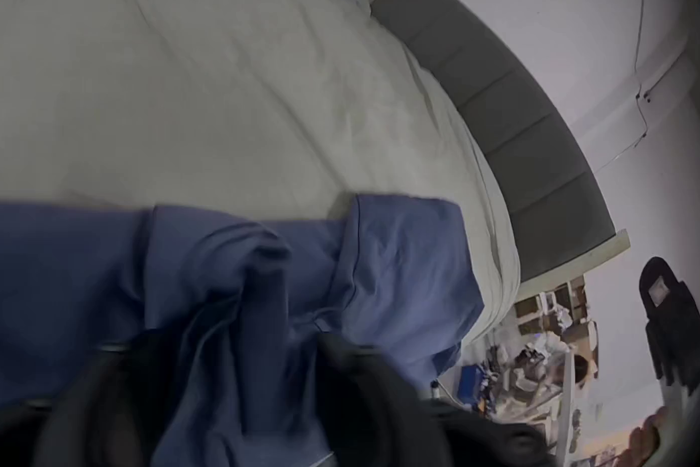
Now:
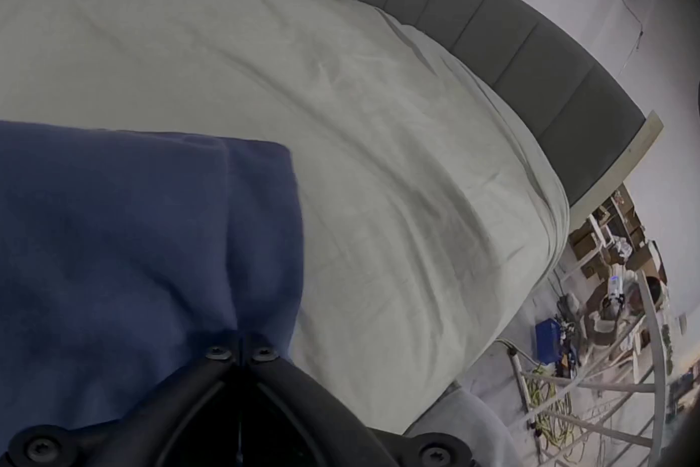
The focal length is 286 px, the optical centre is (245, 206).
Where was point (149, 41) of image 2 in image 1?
[198, 52]
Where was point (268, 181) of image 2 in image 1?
[301, 261]
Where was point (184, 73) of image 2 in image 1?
[230, 104]
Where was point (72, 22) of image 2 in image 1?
[118, 0]
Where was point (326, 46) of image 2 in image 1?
[353, 90]
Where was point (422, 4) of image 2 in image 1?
[446, 56]
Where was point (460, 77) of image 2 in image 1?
[460, 138]
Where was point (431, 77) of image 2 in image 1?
[434, 135]
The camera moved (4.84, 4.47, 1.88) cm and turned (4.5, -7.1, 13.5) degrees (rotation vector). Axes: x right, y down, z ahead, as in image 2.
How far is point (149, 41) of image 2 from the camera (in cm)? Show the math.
In image 1: (198, 52)
Lens distortion: too large to triangulate
Depth by eye ≈ 23.5 cm
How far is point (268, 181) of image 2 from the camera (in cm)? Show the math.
In image 1: (301, 261)
Lens distortion: small
Without the rotation = (301, 261) rotated by (-4.5, 7.1, -13.5) degrees = (355, 267)
Disparity in x = 355 - 268 = 87 px
Pixels from centre = 355 - 245 = 110 px
Depth = (focal length · move right - pixels from centre · move ahead) / disparity = (286 · 4.84 - 110 · 1.88) / 87 = (1384.24 - 206.8) / 87 = 1177.44 / 87 = 13.5 cm
